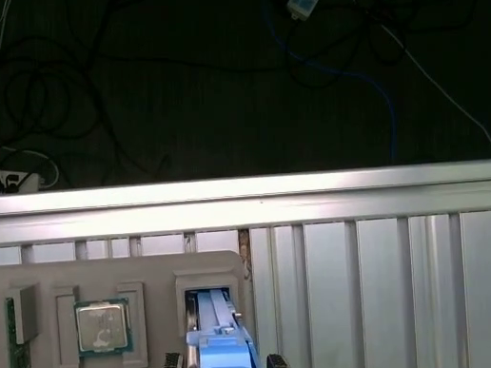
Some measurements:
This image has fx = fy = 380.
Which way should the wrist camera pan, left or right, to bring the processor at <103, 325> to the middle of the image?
left
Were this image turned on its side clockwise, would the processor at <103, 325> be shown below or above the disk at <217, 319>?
above
